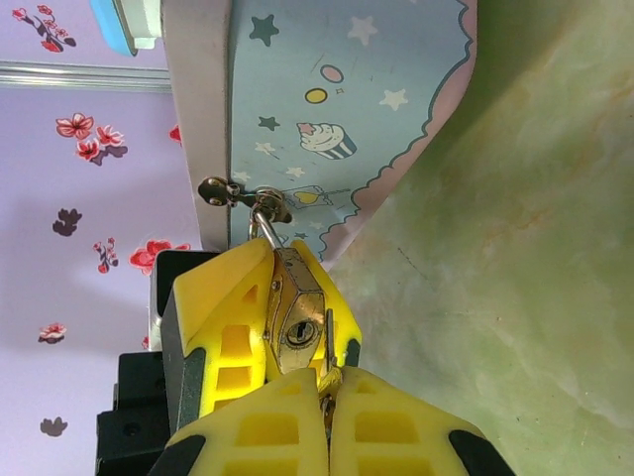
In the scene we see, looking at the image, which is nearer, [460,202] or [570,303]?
[570,303]

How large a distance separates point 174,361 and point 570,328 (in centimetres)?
12.0

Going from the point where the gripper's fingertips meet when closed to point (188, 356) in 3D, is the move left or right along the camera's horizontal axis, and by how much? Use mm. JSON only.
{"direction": "left", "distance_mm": 39}

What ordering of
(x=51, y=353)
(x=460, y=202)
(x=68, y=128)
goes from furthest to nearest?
(x=68, y=128) > (x=51, y=353) > (x=460, y=202)

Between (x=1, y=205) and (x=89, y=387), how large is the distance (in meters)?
0.383

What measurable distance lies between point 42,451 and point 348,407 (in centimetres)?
84.0

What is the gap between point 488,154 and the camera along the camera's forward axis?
0.465 ft

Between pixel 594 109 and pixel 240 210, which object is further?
pixel 240 210

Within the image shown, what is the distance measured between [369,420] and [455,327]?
109mm

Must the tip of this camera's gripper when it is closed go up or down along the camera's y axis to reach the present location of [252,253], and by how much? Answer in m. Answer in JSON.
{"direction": "up", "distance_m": 0.032}

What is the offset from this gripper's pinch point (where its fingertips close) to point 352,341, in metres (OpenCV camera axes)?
(0.010, -0.001, 0.042)

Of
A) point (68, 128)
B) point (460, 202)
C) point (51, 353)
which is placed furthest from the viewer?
point (68, 128)

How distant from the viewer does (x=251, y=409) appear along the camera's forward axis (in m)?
0.072

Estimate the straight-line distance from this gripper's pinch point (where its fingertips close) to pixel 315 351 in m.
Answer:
0.021

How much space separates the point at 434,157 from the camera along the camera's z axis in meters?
0.179

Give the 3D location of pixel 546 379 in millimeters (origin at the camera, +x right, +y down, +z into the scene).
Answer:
(71, 44, 120)

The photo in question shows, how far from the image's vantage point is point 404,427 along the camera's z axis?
0.070m

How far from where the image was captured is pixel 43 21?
659 mm

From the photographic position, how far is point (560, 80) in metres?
0.110

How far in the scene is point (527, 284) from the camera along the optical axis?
0.126 metres

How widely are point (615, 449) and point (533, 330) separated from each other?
1.42 inches

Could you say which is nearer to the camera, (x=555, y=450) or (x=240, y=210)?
(x=555, y=450)

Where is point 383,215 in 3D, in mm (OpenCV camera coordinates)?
(39, -14, 238)

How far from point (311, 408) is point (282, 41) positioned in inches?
3.14

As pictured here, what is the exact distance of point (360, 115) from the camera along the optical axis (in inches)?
4.28

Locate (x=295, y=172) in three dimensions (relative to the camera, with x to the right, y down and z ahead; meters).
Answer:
(-0.008, -0.023, 0.135)

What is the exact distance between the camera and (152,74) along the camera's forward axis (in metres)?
0.808
